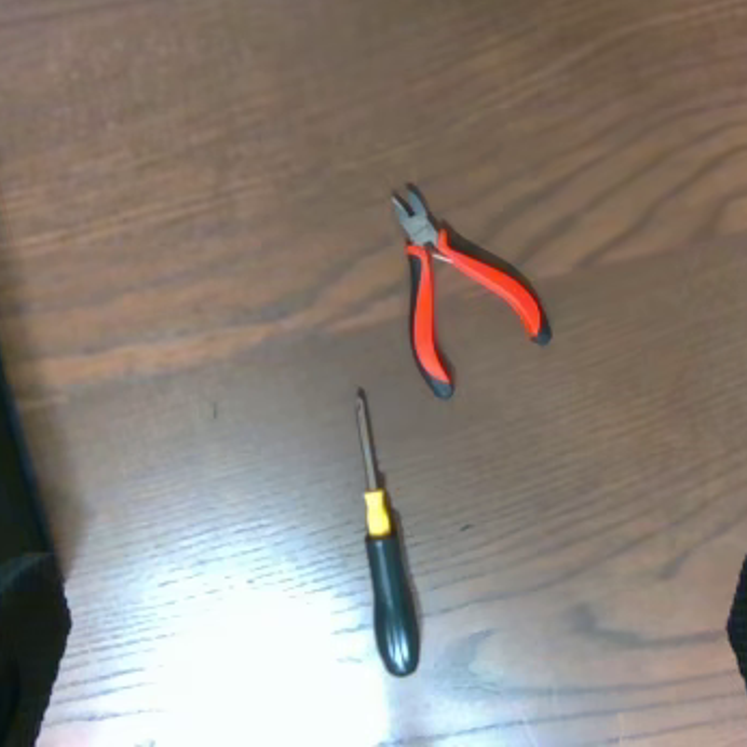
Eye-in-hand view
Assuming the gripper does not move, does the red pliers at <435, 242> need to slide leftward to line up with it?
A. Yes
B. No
A
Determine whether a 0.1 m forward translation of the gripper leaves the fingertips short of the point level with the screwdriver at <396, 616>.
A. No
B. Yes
B
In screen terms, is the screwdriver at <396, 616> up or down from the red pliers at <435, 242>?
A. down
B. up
A
